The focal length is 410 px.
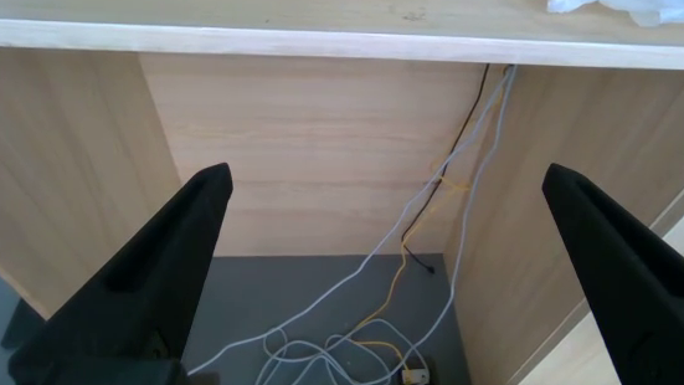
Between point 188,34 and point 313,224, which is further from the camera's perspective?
point 313,224

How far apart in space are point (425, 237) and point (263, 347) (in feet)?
1.82

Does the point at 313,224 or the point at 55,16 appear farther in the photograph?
the point at 313,224

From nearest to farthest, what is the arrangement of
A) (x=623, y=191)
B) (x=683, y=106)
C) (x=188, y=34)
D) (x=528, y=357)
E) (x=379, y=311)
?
(x=188, y=34), (x=683, y=106), (x=623, y=191), (x=528, y=357), (x=379, y=311)

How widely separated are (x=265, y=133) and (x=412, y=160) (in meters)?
0.37

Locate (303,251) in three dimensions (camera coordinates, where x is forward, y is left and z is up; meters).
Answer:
(1.275, 0.118, -0.185)

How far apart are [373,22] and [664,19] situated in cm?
21.5

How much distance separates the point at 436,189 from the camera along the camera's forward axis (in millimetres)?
1087

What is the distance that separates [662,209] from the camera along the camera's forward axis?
1.537ft

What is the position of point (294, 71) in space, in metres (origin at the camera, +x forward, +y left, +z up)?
(0.843, 0.096, 0.248)

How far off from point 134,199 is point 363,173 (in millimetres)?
519

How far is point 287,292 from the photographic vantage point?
3.919 ft

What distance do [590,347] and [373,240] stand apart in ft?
2.18

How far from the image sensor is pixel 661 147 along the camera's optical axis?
47.2 cm

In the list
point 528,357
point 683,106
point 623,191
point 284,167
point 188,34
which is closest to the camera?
point 188,34

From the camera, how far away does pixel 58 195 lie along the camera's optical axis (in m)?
0.62

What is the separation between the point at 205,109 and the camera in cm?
90.3

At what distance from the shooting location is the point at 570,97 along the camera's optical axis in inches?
25.28

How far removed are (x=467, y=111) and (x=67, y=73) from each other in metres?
0.75

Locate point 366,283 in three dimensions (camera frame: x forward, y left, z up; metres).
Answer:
(1.214, -0.076, -0.274)

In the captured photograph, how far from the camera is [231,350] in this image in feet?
3.59

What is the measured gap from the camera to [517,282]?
0.82 m

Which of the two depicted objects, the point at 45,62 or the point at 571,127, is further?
the point at 571,127
